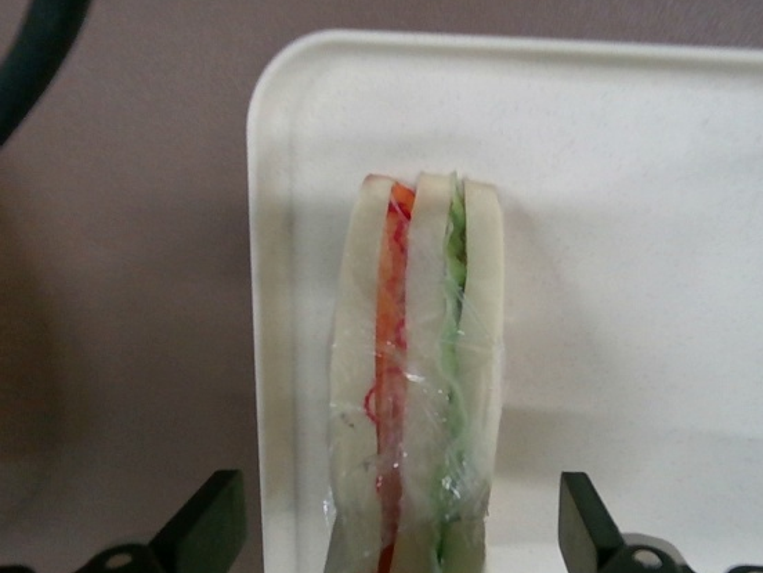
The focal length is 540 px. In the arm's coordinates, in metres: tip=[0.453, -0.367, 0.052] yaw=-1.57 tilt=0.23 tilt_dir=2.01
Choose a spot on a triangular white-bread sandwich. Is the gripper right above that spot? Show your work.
Triangular white-bread sandwich: pixel (415, 411)
Where the gripper would land: (406, 479)
Error right in the picture ≈ 0.005 m
Error up in the picture ≈ 0.026 m
Picture right, in the arm's axes = (cos(yaw), sin(yaw)) = (cos(-1.57), sin(-1.57)) = (0.001, -1.000)
Picture up, in the arm's axes = (-sin(yaw), cos(yaw)) = (1.000, 0.001)
Move = error right * picture right + error up * picture up = 0.005 * (0.001, -1.000) + 0.026 * (1.000, 0.001) = (0.026, -0.005) m
Target = tip + move = (0.453, -0.367) + (0.026, -0.005) = (0.479, -0.372) m
Length of the move = sqrt(0.026^2 + (-0.005)^2) = 0.026 m
Lined up (within 0.02 m)? 0.026 >= 0.02, so no
